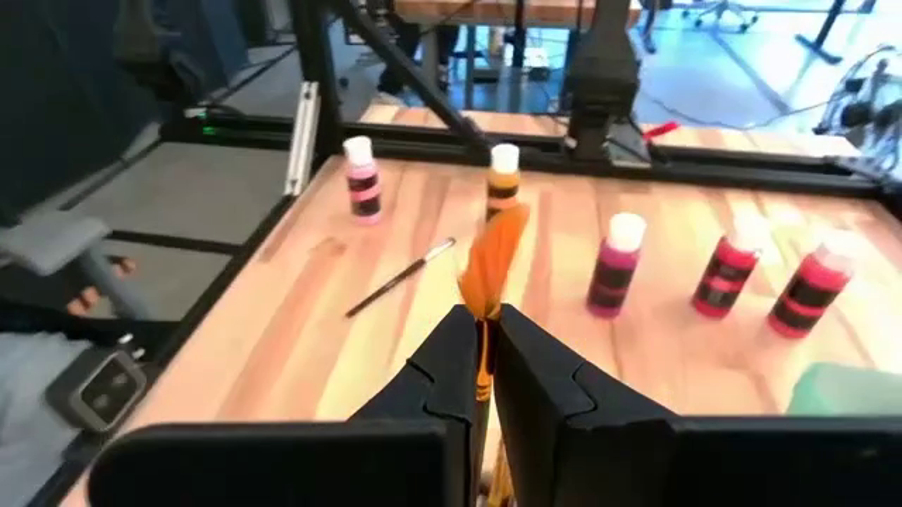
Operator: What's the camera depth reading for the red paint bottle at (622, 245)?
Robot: 373 mm
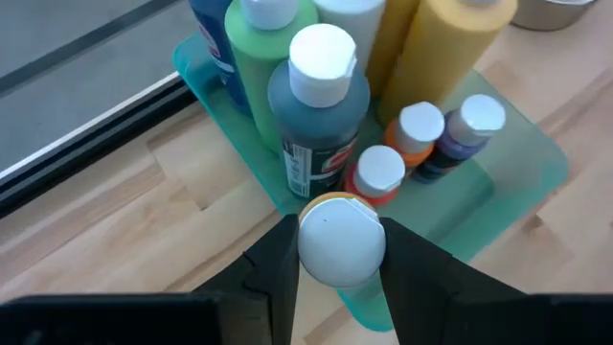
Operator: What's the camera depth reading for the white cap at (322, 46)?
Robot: 122 mm
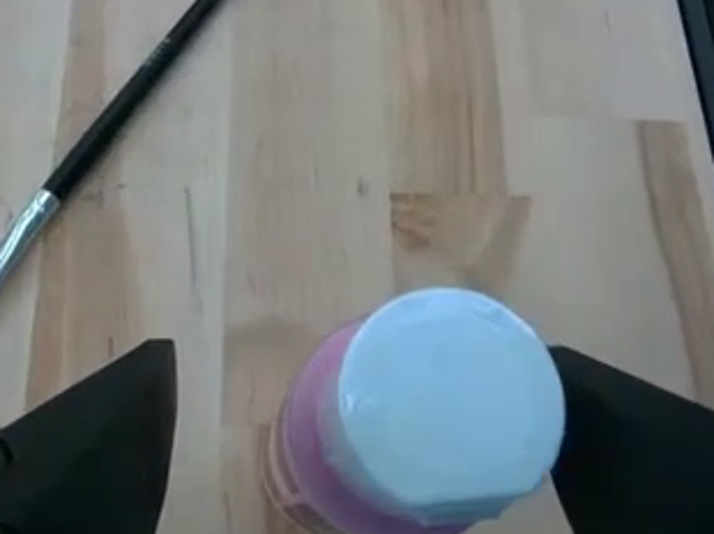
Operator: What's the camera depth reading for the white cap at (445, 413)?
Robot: 82 mm
